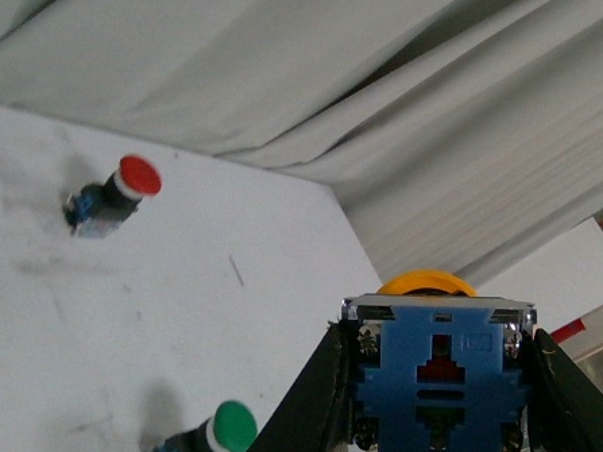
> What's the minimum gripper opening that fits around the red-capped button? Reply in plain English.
Something like 3.0 centimeters.
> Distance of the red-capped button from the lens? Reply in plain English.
That's 42.3 centimeters.
